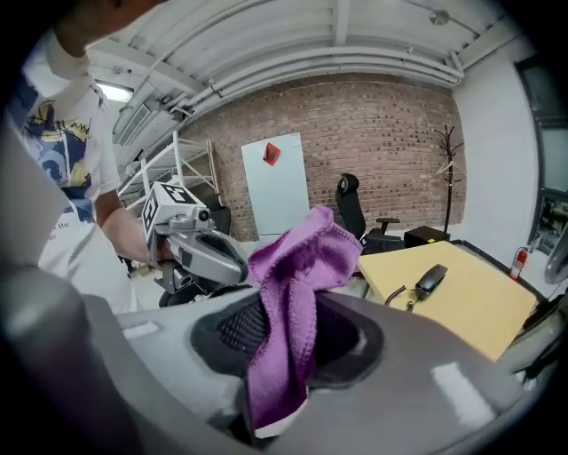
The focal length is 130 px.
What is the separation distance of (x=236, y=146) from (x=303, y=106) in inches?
38.85

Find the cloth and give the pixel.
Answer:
(297, 292)

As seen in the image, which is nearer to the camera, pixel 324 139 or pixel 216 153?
pixel 324 139

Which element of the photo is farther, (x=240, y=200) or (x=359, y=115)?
(x=240, y=200)

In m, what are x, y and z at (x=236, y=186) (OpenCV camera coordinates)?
(-0.736, -0.540, 1.759)

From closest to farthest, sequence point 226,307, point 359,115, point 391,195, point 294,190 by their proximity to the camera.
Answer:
point 226,307 < point 294,190 < point 359,115 < point 391,195

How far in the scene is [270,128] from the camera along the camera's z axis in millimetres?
1443

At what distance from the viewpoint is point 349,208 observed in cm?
111.1

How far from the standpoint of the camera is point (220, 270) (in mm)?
117

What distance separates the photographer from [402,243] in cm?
108.2

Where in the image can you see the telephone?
(432, 277)

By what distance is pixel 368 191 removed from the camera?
4.841 feet

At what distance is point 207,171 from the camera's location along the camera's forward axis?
1.747m

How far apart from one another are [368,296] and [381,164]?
1462 mm

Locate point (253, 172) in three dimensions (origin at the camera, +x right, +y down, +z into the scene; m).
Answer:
(-0.301, -0.437, 1.062)

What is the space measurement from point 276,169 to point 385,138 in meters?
1.389

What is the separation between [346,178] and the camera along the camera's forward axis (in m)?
1.004

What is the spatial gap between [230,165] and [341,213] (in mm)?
1569

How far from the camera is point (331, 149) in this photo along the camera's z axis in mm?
1411
